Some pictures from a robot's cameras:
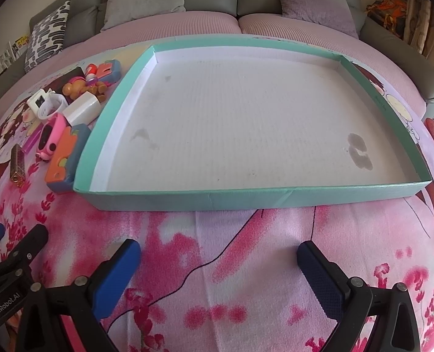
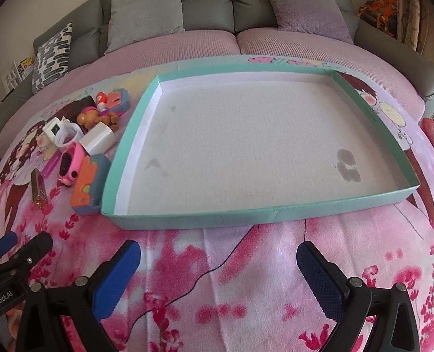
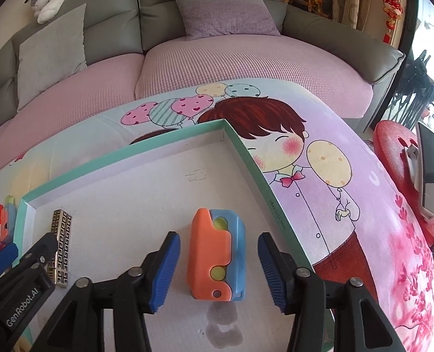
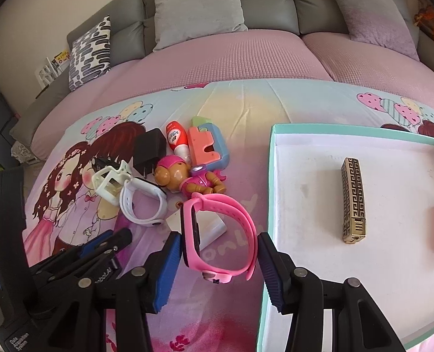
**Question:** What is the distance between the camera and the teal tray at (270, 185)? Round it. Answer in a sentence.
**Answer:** The depth is 15 cm.

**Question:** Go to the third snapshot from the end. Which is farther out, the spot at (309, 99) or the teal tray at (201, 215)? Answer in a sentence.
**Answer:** The spot at (309, 99) is the farther one.

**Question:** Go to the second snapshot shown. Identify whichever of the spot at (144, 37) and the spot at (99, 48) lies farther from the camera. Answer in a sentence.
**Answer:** That would be the spot at (99, 48).

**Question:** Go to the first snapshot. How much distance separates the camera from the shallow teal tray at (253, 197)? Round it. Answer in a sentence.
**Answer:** The shallow teal tray at (253, 197) sits about 10 cm away.

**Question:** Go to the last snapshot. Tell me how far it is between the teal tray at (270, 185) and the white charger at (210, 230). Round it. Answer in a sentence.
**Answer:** It comes to 6 cm.

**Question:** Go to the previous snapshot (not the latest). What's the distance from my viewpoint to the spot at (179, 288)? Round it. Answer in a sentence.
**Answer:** The depth is 13 cm.

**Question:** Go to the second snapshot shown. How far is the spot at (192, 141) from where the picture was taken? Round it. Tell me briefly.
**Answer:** Looks like 19 cm.

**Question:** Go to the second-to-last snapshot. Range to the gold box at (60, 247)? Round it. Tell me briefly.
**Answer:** Maybe 13 cm.

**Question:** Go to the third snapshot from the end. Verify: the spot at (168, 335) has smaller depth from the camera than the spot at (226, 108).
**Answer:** yes

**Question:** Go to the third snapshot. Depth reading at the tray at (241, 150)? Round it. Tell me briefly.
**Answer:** Estimated at 18 cm.

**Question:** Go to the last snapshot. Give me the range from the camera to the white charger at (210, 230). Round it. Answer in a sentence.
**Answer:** That's 15 cm.

